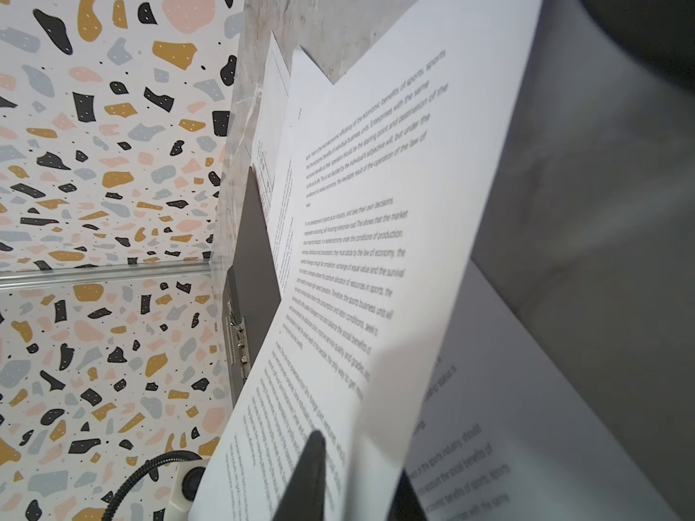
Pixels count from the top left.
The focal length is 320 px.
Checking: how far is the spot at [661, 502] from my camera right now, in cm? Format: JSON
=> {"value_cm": 6.9}
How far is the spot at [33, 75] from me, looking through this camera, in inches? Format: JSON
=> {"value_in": 16.7}
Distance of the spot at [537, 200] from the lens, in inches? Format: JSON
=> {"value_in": 3.5}
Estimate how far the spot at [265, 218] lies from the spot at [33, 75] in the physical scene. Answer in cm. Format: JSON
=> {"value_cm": 38.4}
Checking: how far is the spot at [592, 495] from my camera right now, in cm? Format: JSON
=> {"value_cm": 8.1}
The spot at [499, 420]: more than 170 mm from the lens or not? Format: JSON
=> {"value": false}
